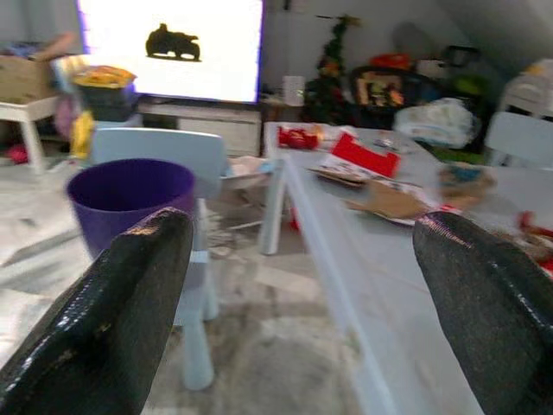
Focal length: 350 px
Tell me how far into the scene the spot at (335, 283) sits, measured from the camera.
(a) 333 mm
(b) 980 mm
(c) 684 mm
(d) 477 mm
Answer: a
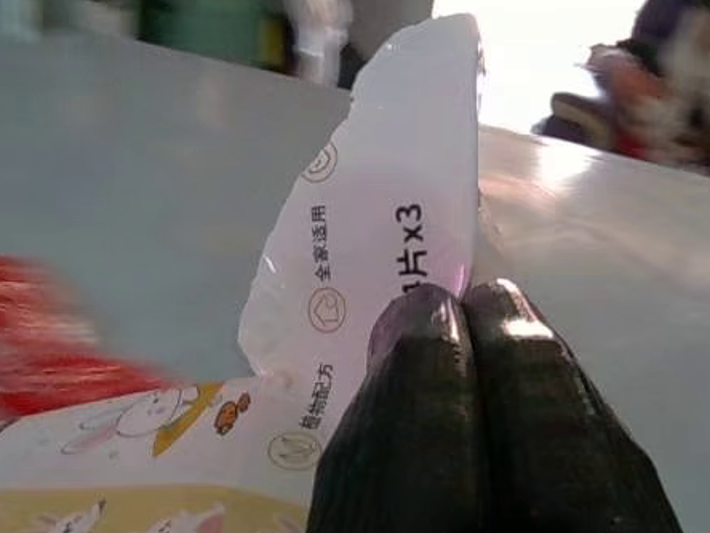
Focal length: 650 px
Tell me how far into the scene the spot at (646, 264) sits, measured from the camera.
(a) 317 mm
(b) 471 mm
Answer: b
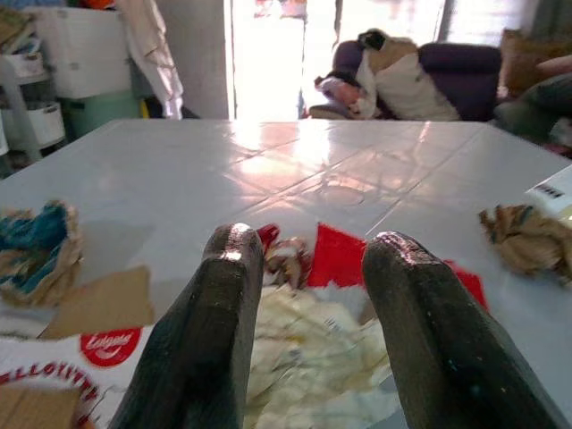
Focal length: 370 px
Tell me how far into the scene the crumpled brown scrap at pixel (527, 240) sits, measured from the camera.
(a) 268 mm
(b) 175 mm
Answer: a
